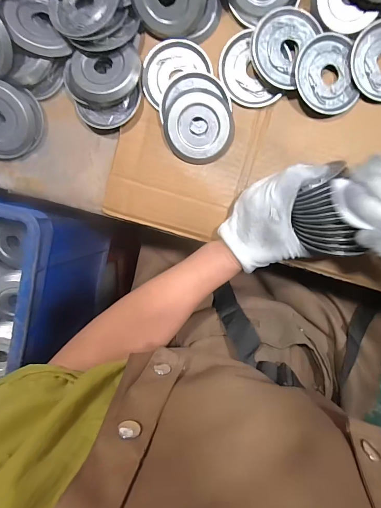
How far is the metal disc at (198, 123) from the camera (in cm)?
37.9
